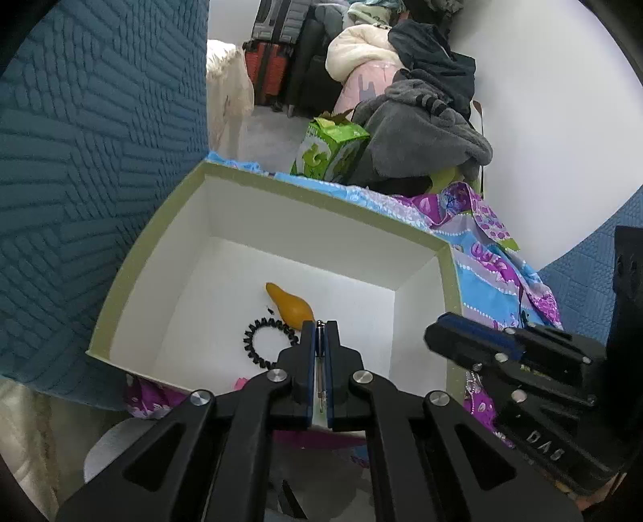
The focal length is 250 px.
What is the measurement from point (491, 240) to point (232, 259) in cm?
59.0

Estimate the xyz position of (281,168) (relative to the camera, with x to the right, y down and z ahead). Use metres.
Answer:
(-0.161, -0.418, 1.015)

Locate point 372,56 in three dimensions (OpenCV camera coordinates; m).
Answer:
(0.205, -0.782, 0.664)

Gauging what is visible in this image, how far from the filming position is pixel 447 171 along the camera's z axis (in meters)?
0.55

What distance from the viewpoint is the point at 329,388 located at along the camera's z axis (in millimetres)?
76

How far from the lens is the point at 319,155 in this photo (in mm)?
639

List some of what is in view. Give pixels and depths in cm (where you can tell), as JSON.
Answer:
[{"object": "open white box", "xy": [321, 224], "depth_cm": 22.5}, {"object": "orange gourd charm", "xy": [291, 307], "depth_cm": 23.3}, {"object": "black coil hair tie", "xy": [267, 341]}]

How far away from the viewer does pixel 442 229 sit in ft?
1.81

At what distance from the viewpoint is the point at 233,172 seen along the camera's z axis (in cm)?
19.2

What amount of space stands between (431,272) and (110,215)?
287 mm

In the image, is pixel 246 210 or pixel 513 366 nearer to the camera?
pixel 513 366

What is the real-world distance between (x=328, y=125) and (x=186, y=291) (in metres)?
0.59

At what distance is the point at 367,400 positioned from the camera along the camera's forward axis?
0.232 ft

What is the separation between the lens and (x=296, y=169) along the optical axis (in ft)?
2.37

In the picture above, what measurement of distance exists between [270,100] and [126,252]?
4.683 feet

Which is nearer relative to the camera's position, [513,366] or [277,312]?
[513,366]

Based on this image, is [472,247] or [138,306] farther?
[472,247]

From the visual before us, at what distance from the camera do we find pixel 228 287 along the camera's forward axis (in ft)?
0.80
